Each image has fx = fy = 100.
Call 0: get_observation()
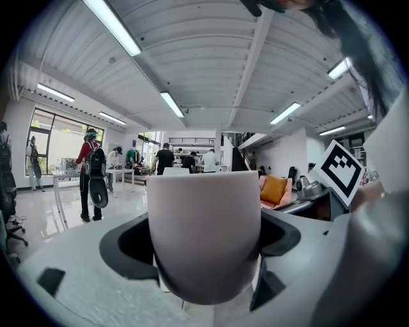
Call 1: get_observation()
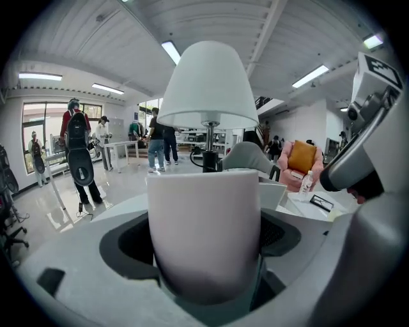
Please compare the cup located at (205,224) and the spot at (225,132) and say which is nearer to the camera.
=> The cup located at (205,224)
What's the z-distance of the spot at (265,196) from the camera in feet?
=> 0.5 feet
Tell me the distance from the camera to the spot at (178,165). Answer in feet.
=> 9.3 feet
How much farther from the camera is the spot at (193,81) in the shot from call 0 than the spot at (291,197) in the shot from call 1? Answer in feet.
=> 3.9 feet
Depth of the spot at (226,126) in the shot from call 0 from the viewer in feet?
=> 13.3 feet
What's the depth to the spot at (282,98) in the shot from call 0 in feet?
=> 6.0 feet
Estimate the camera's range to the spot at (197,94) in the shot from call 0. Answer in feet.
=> 7.3 feet
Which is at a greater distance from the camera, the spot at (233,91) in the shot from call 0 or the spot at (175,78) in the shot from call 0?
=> The spot at (233,91) in the shot from call 0
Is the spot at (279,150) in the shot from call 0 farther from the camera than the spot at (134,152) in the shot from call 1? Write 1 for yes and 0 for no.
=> 1
